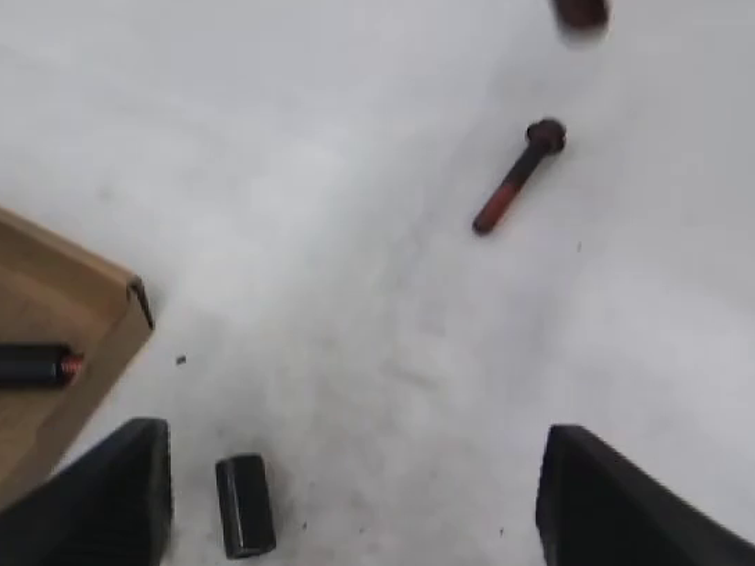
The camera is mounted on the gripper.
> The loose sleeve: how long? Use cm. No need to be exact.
Approx. 3 cm.
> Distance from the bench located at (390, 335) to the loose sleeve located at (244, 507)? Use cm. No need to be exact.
Approx. 9 cm.
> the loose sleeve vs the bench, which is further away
The bench.
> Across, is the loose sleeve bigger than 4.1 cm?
No.
